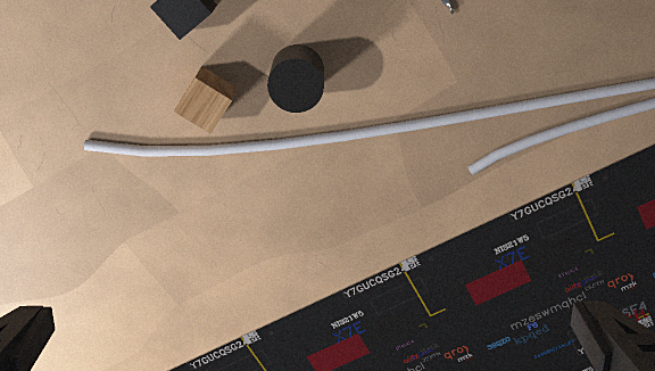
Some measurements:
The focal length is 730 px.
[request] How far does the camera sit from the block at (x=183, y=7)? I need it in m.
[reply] 0.39 m
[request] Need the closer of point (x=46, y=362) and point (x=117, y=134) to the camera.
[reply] point (x=117, y=134)
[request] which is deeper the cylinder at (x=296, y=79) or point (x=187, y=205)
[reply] point (x=187, y=205)
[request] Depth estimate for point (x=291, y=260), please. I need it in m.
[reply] 0.48 m
